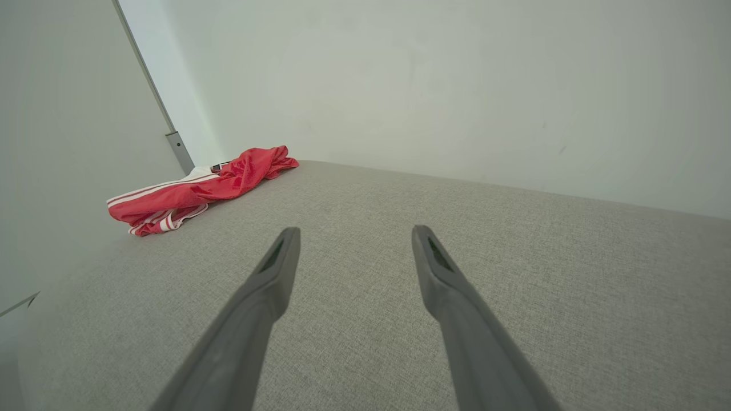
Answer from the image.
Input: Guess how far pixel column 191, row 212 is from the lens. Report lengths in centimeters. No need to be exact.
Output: The camera is 41 centimeters from pixel column 191, row 212.
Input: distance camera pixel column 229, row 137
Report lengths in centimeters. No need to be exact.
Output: Approximately 101 centimeters.
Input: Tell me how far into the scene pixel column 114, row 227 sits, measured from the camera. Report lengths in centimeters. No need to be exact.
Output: 85 centimeters from the camera.
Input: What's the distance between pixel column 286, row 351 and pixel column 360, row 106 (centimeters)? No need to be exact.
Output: It comes to 54 centimeters.
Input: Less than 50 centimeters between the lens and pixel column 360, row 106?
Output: No.
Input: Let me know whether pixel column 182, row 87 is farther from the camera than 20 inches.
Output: Yes.
